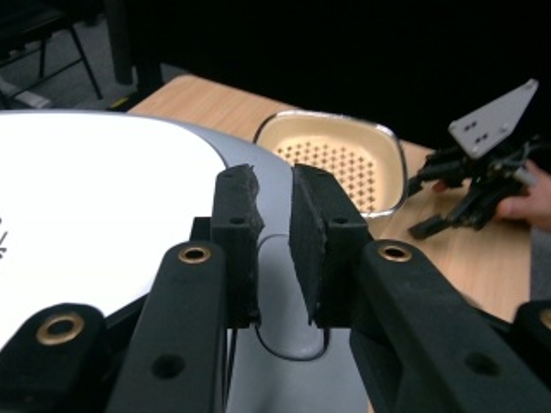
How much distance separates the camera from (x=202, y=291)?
61mm

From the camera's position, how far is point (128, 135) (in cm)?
15.0

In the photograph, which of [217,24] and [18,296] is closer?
[18,296]

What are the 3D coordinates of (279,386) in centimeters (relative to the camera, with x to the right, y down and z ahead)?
(0.1, 4.5, 9.3)

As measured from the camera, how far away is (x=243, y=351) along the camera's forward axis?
3.82 inches

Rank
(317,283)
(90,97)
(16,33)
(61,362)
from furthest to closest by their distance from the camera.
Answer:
(90,97)
(16,33)
(317,283)
(61,362)

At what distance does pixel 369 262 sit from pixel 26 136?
144 millimetres

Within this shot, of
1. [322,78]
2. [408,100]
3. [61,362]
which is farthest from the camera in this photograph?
[322,78]

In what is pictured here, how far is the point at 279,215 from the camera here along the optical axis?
5.19 inches

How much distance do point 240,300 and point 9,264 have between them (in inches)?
2.95

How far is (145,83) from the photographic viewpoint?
157.9cm

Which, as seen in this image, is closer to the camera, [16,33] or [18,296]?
[18,296]

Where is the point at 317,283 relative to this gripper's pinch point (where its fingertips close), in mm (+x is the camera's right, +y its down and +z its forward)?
(8, 15, -29)

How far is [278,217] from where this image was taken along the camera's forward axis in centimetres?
13.1

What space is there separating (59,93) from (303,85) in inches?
57.97

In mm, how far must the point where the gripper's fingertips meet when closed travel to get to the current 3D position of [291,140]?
297

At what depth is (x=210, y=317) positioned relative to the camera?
56 mm

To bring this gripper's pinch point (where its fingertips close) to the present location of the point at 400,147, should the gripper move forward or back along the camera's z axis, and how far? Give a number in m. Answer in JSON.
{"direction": "forward", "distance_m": 0.253}

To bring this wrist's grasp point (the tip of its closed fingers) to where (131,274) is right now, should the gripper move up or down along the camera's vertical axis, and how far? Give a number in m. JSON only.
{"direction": "down", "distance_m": 0.018}

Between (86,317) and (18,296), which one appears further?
(18,296)

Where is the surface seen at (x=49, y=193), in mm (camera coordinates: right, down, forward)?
(-79, -5, 125)

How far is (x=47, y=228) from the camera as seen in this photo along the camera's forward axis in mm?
114

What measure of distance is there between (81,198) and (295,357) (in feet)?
0.288

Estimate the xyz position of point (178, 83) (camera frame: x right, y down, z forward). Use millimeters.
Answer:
(-181, -228, 679)

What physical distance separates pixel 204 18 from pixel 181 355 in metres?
1.178

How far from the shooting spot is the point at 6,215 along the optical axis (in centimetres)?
11.6

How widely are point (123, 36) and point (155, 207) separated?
158.5 centimetres
